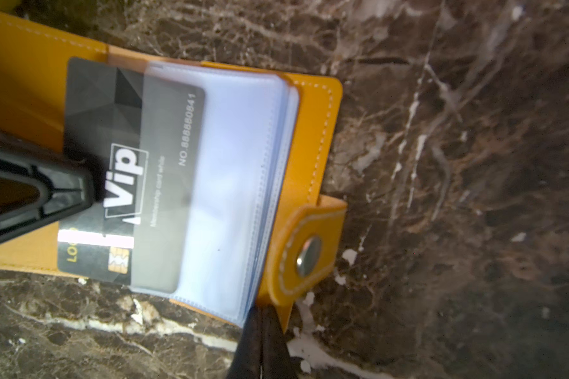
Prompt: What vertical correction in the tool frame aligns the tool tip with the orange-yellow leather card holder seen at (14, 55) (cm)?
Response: 9.7 centimeters up

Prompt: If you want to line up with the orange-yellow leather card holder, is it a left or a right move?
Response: left

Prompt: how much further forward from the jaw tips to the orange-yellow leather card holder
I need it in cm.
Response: about 5.3 centimeters

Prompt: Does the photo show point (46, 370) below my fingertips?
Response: yes

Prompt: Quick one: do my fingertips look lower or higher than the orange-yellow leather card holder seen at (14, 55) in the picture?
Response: lower

